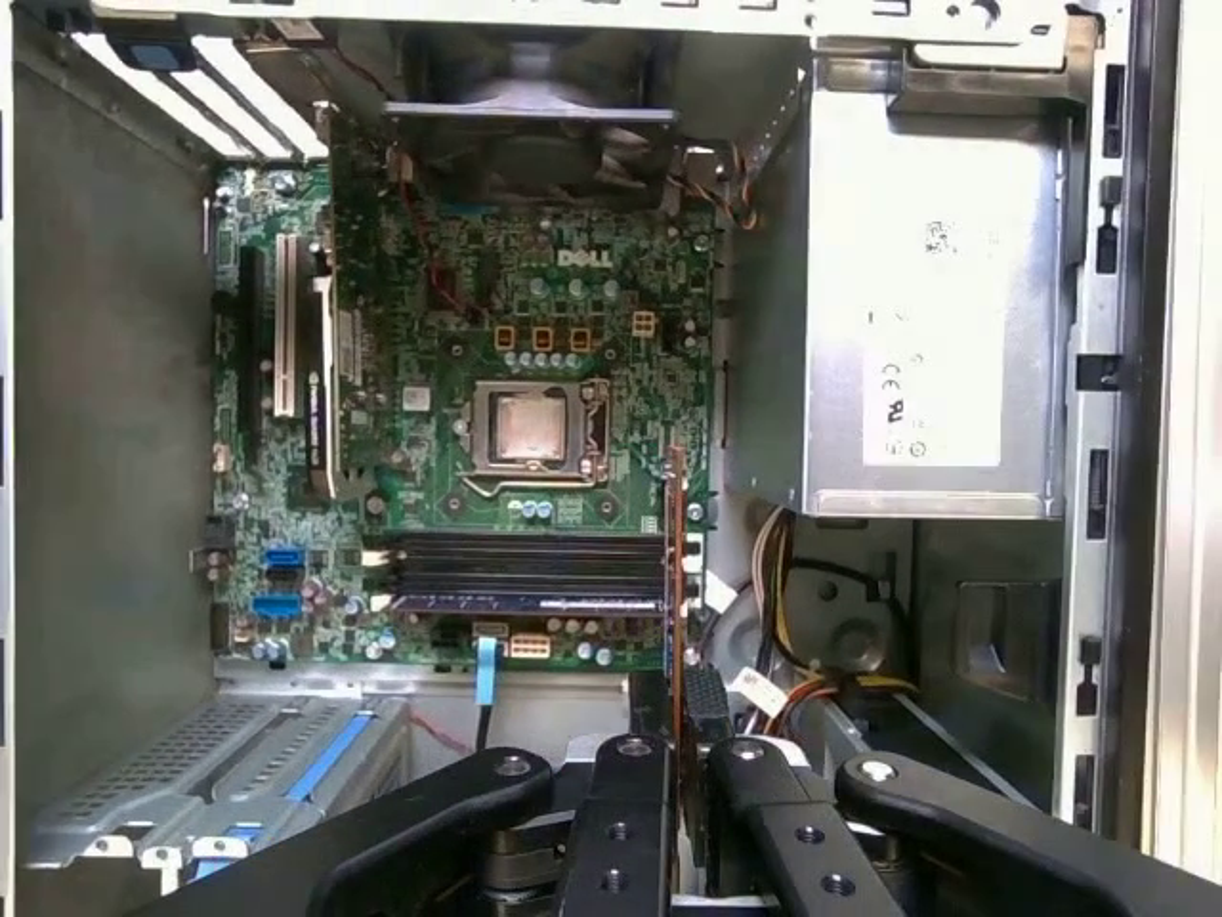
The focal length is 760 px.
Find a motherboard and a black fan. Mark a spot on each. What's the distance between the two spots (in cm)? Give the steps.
Motherboard: at (461, 390), depth ≈ 37.1 cm
Black fan: at (527, 119), depth ≈ 22.9 cm
Difference across the image ≈ 8.4 cm
Depth difference = 37.1 − 22.9 = 14.2 cm
Straight-line distance = √(difference across the image² + depth difference²) = √(8.4² + 14.2²) = 16.5 cm
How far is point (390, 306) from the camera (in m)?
0.361
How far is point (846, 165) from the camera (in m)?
0.228
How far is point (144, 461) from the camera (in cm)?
31.9
